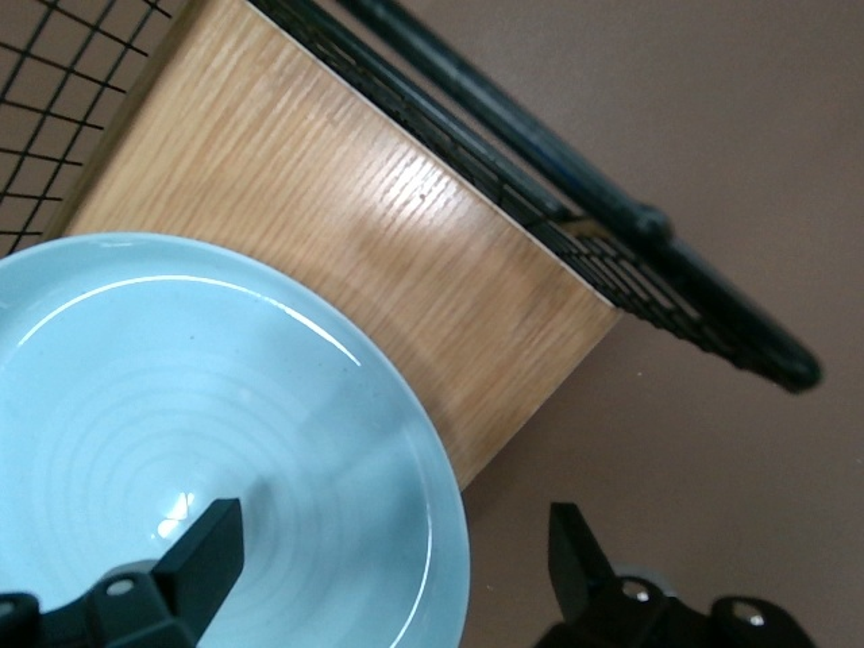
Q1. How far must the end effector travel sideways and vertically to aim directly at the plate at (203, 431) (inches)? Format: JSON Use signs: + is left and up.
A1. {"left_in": 2.5, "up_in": 1.0}

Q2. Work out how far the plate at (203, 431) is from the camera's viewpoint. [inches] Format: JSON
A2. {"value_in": 6.4}

